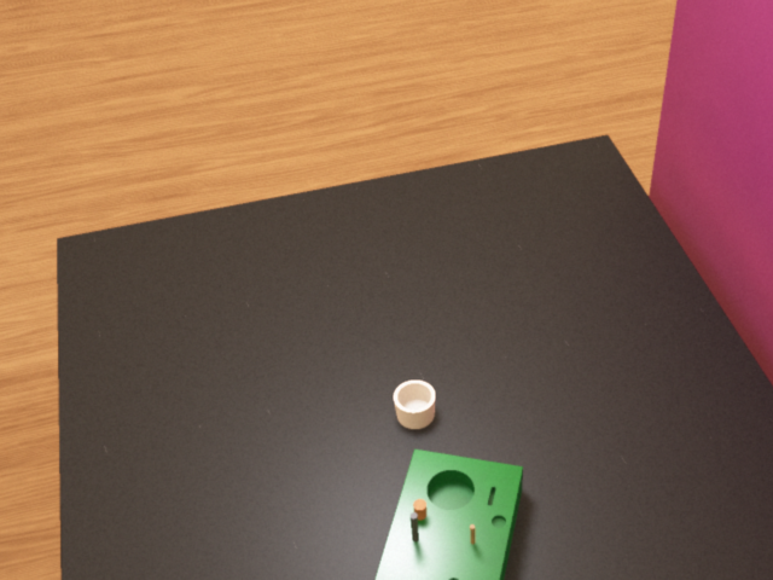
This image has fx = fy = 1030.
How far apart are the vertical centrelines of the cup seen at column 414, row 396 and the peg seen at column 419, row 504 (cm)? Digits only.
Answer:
16.2
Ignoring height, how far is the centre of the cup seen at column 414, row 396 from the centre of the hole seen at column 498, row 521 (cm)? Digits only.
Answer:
19.3
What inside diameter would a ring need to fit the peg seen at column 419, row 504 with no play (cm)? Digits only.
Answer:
1.3
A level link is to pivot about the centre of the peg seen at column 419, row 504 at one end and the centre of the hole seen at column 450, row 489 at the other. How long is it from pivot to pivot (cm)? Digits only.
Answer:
4.2
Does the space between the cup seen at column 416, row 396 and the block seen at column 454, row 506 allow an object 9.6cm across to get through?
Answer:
no
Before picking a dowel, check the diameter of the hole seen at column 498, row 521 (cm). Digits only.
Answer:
1.5
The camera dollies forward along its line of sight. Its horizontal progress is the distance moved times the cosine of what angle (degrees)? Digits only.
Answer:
44
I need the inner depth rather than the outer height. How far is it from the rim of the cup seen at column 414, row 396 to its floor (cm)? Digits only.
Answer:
2.8
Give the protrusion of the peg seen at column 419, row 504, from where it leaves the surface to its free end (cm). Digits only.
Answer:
1.8
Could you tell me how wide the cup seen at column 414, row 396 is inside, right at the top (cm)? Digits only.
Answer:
3.9
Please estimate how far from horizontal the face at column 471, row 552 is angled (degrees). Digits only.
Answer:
0
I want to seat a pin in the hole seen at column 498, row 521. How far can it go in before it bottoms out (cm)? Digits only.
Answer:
0.5
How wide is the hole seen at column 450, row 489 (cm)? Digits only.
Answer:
4.9
